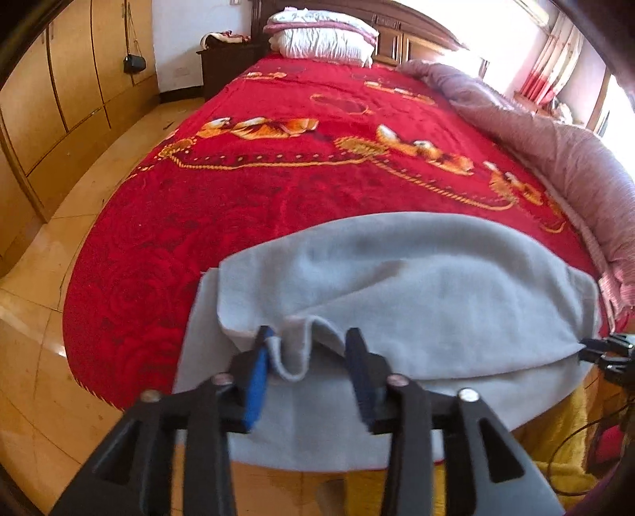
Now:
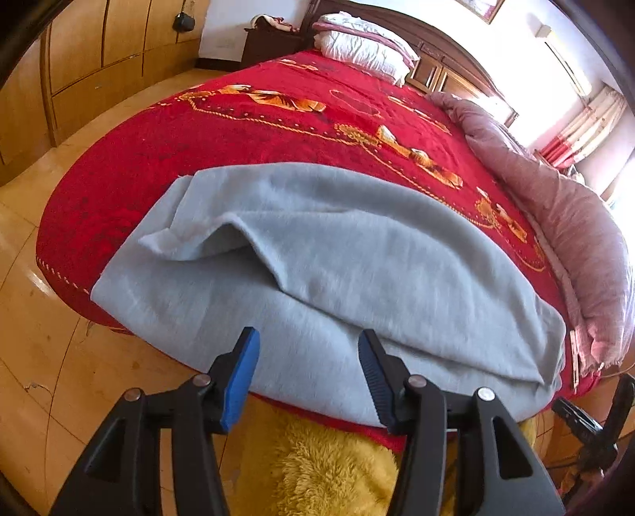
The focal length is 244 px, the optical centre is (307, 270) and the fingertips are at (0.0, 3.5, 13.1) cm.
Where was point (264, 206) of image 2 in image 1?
[314, 290]
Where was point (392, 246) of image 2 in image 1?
[445, 286]
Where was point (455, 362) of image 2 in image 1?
[513, 371]
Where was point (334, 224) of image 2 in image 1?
[392, 291]
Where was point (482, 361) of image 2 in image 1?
[535, 359]
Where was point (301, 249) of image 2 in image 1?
[368, 328]
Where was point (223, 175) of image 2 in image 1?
[254, 262]
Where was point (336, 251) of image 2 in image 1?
[399, 317]
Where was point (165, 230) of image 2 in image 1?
[220, 347]
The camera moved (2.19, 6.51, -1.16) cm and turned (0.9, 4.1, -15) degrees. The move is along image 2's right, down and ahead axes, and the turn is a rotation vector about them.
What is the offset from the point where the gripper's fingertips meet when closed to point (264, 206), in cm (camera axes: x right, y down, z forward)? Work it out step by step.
Match in image 1: (314, 290)
Lens distortion: small
Without the rotation = (314, 290) rotated by (-0.9, -4.1, 15) degrees = (291, 293)
Shift in y = 293 − 206 = 87 px
Pixels from centre = 293 − 270 = 23 px
Depth = (focal length × move down − pixels from centre × move ahead) ÷ shift = (244 × 6.51 − 23 × (-1.16)) ÷ 87 = (1588.44 − (-26.68)) ÷ 87 = 1615.12 ÷ 87 = 18.6 cm
Right of the camera ≈ -3.4 cm
Down from the camera ≈ -5.1 cm
From the fingertips = (right, down, depth) − fingertips = (-3.4, -5.1, 18.6) − (0.0, 3.5, 13.1) = (-3.4, -8.6, 5.5) cm
If I closed now, would that point be between the fingertips? no
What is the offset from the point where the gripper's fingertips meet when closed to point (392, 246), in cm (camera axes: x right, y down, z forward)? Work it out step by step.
Match in image 1: (445, 286)
Lens distortion: too large to triangulate
Depth by eye ≈ 20.9 cm
Right of the camera ≈ 7.6 cm
Down from the camera ≈ -2.2 cm
From the fingertips = (right, down, depth) − fingertips = (7.6, -2.2, 20.9) − (0.0, 3.5, 13.1) = (7.6, -5.7, 7.8) cm
If I closed now, would that point be between the fingertips? no
